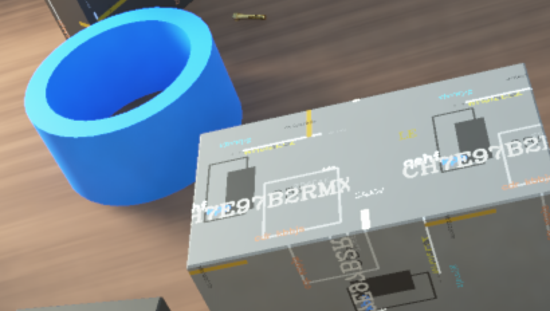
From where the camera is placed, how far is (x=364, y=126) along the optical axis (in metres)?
0.38

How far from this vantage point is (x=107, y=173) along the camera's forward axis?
484 millimetres

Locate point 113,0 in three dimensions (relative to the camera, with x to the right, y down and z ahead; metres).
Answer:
(-0.092, -0.088, 0.572)

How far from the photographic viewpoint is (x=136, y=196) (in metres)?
0.49

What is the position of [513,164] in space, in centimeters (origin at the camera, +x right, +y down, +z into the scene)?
(8.3, 0.3, 34.3)

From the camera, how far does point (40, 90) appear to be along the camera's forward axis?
0.51m

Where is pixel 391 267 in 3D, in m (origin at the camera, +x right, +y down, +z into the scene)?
(0.042, 0.040, 0.356)

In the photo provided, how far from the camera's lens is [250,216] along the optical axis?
36.4 centimetres

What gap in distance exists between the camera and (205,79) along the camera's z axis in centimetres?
48.1

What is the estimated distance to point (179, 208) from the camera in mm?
486

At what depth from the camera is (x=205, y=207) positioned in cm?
37.5

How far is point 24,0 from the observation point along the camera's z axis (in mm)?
678
